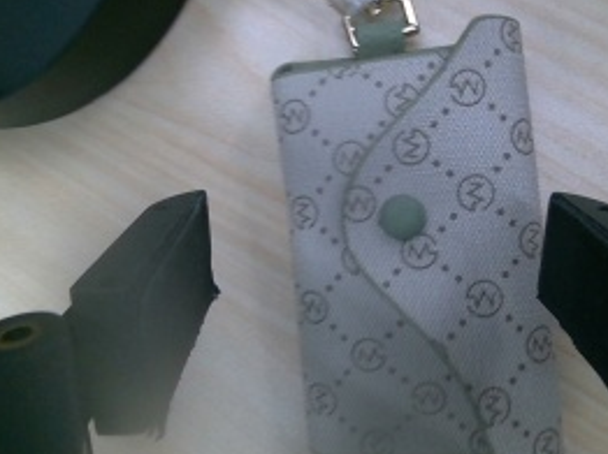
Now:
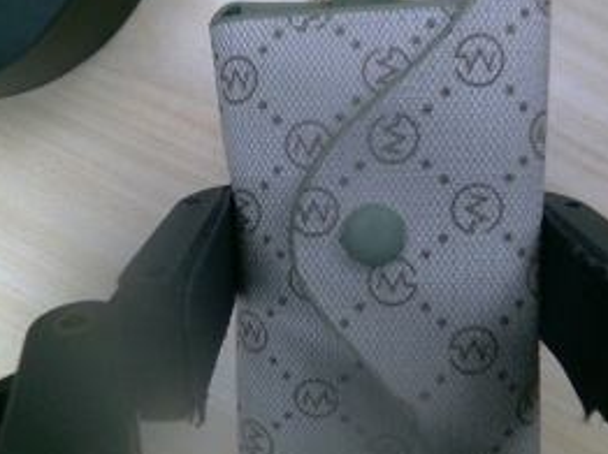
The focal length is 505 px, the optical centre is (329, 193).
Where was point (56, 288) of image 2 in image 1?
hidden
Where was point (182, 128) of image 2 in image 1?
[193, 165]
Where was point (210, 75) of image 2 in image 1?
[227, 111]
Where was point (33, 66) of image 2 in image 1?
[49, 92]
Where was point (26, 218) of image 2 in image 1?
[32, 249]
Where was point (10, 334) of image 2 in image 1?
hidden
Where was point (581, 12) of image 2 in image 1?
out of view
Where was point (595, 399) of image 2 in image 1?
on the gripper
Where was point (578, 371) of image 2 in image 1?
on the gripper
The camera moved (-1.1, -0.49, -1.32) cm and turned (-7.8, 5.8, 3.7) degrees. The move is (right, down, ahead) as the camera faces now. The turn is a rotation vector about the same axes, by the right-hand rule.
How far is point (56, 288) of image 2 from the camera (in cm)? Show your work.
In image 1: hidden, so can't triangulate
Depth ≈ 16.8 cm
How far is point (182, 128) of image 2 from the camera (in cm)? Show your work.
In image 1: (193, 165)
Lens distortion: small
With the camera's turn undone = (193, 165) rotated by (7.8, -5.8, -3.7) degrees = (130, 104)
Disparity in x = 130 − 182 = -52 px
Pixels from centre = 130 − 329 = -199 px
Depth = (focal length × move right − pixels from centre × move ahead) / disparity = (505 × (-1.1) − (-199) × (-1.32)) / (-52) = (-555.5 − 262.68) / (-52) = -818.18 / (-52) = 15.7 cm
